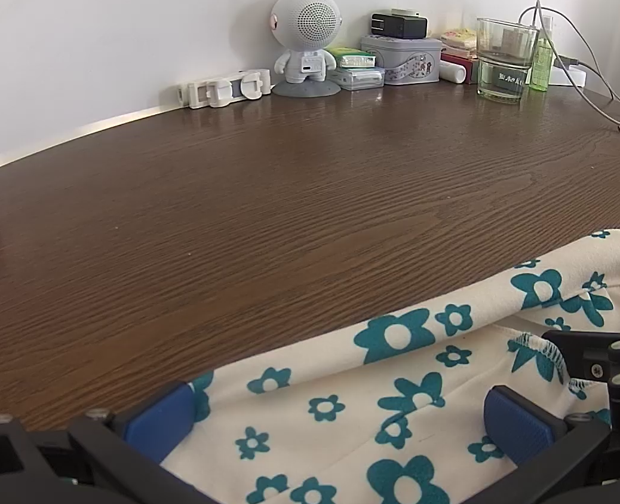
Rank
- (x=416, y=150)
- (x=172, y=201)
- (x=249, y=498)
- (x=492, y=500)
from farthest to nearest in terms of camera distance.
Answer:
(x=416, y=150) > (x=172, y=201) > (x=249, y=498) > (x=492, y=500)

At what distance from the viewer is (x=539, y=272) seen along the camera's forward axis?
0.182 metres

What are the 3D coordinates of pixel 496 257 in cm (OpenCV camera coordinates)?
(10.5, 0.2, 23.6)

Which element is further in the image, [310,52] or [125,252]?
[310,52]

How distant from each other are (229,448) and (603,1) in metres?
1.308

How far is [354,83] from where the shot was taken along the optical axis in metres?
0.538

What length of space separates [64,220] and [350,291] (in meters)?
0.213

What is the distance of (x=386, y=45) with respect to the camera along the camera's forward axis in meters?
0.548

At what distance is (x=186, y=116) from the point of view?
46.5 cm

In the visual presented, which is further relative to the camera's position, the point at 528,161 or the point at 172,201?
the point at 528,161

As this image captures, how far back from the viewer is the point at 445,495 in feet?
0.371

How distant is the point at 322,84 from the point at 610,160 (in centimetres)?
34.8

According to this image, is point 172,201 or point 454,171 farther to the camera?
point 454,171

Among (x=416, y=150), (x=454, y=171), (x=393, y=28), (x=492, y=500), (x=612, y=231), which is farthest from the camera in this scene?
(x=393, y=28)

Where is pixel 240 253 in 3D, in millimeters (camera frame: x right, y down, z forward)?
(-38, 1, 243)

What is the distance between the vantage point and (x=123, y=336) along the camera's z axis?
190 millimetres

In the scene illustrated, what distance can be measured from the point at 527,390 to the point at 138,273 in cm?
19.7

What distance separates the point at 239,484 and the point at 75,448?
5.9cm

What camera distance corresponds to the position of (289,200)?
292 millimetres

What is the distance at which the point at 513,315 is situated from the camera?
0.580 ft

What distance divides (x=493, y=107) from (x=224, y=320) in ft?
1.511

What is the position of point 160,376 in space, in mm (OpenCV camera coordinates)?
(-62, 50, 171)

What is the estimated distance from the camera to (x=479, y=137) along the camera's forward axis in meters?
0.401
